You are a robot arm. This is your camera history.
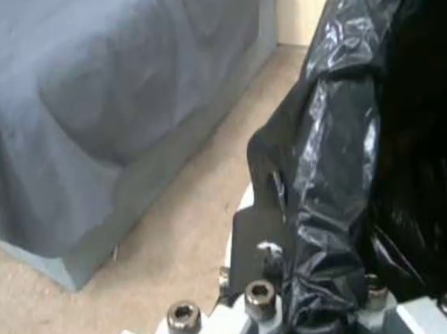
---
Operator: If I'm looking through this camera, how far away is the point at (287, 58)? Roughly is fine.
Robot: Its depth is about 104 cm.
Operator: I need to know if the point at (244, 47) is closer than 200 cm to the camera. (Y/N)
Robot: Y
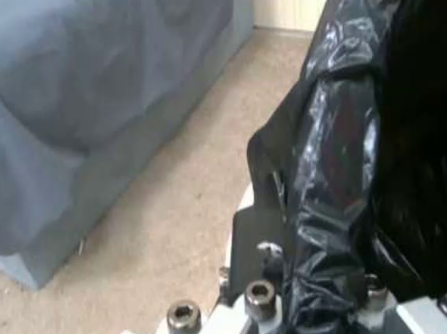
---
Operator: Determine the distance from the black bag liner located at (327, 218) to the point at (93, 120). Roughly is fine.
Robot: roughly 52 cm
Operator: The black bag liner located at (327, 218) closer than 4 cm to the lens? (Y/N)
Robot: N
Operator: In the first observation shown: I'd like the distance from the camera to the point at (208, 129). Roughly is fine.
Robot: The camera is 86 cm from the point at (208, 129).
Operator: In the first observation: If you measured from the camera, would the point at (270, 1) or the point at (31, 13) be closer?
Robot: Looks like the point at (31, 13).
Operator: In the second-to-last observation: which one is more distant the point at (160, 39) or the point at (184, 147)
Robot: The point at (184, 147) sits farther back.
